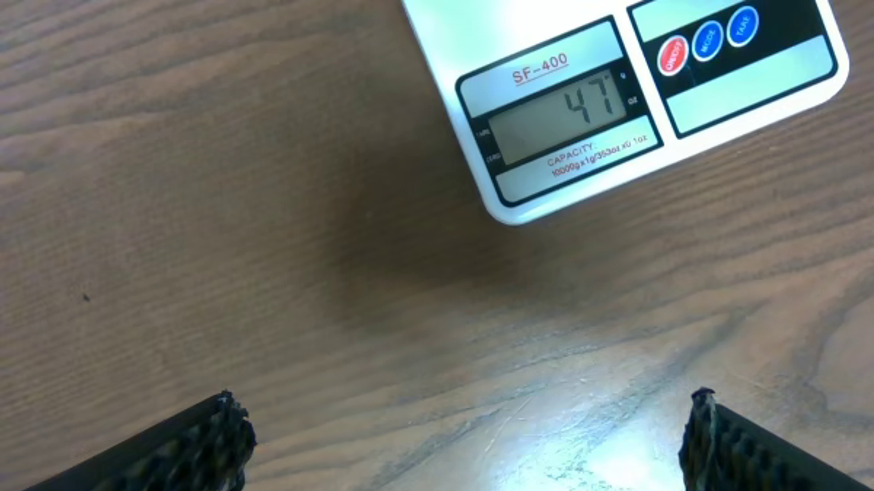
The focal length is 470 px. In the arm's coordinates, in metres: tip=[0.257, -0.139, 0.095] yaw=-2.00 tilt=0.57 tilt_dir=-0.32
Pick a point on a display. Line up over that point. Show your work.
Display: at (561, 115)
Where the gripper would land: (481, 370)
Offset right in the picture ≈ 0.031 m
Offset up in the picture ≈ 0.100 m
Picture right, in the arm's axes = (cos(yaw), sin(yaw)) = (cos(-2.00), sin(-2.00)) = (-0.416, -0.909)
Picture up, in the arm's axes = (-sin(yaw), cos(yaw)) = (0.909, -0.416)
Move = offset right · picture right + offset up · picture up = 0.031 · (-0.416, -0.909) + 0.100 · (0.909, -0.416) = (0.078, -0.070) m
New position = tip + move = (0.257, -0.139) + (0.078, -0.070) = (0.335, -0.209) m
Length of the move = √(0.078² + (-0.070)²) = 0.105 m
Lined up already (within 0.02 m)? 0.105 ≥ 0.02, so no
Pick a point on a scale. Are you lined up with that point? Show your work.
Scale: at (597, 88)
Where the gripper would land: (481, 370)
Offset right in the picture ≈ 0.046 m
Offset up in the picture ≈ 0.111 m
Picture right, in the arm's axes = (cos(yaw), sin(yaw)) = (cos(-2.00), sin(-2.00)) = (-0.416, -0.909)
Picture up, in the arm's axes = (-sin(yaw), cos(yaw)) = (0.909, -0.416)
Move = offset right · picture right + offset up · picture up = 0.046 · (-0.416, -0.909) + 0.111 · (0.909, -0.416) = (0.082, -0.088) m
New position = tip + move = (0.257, -0.139) + (0.082, -0.088) = (0.339, -0.227) m
Length of the move = √(0.082² + (-0.088)²) = 0.120 m
Lined up (within 0.02 m)? 0.120 ≥ 0.02, so no
